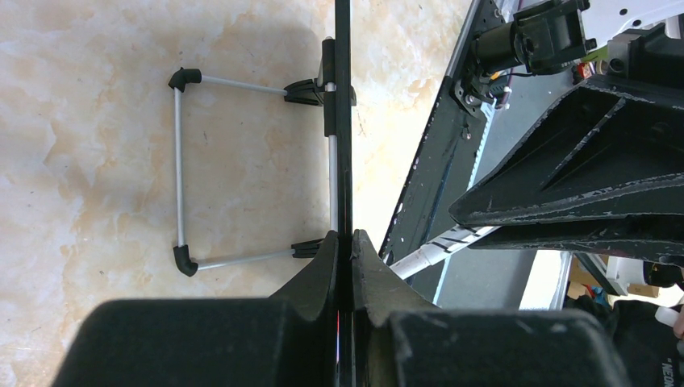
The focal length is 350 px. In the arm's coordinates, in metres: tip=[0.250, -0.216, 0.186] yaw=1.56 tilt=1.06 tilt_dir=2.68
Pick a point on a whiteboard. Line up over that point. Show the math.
Whiteboard: pixel (344, 121)
Spot straight below the gripper: (218, 222)
Offset right in the picture ~ -0.014 m (measured parallel to the ground, though from here the point appears right of the landing spot)
Offset up in the picture ~ 0.046 m
Picture right, in the arm's axes = (cos(yaw), sin(yaw)) = (cos(1.56), sin(1.56)) = (0.011, 1.000)
Picture up, in the arm's axes = (-sin(yaw), cos(yaw)) = (-1.000, 0.011)
Move = offset right * picture right + offset up * picture up = -0.014 * (0.011, 1.000) + 0.046 * (-1.000, 0.011) = (-0.046, -0.013) m
New position = tip + move = (0.250, -0.216) + (-0.046, -0.013) = (0.204, -0.229) m
Length of the move = sqrt((-0.046)**2 + (-0.013)**2) = 0.048 m
Lined up to begin with (within 0.02 m)? 0.048 >= 0.02, so no
